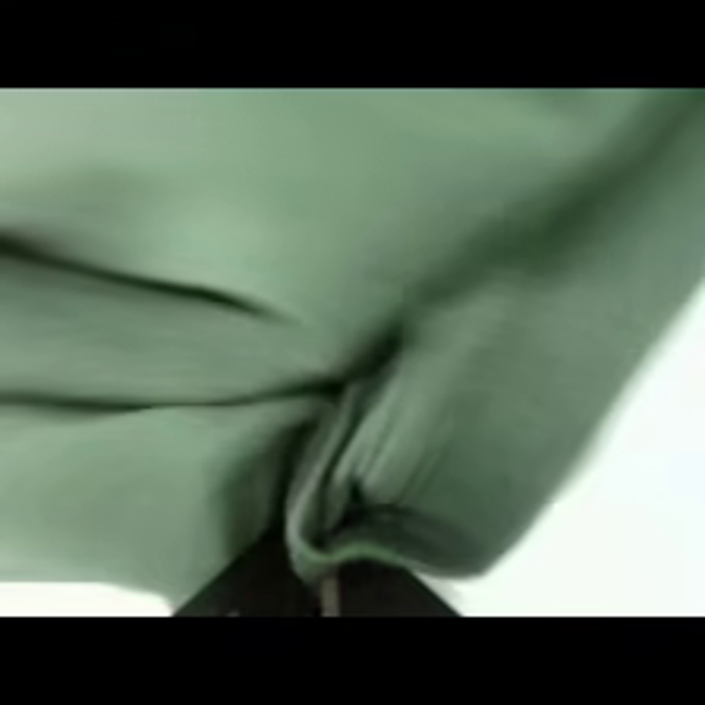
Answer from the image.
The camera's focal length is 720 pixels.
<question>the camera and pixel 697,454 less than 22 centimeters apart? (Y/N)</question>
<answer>Y</answer>
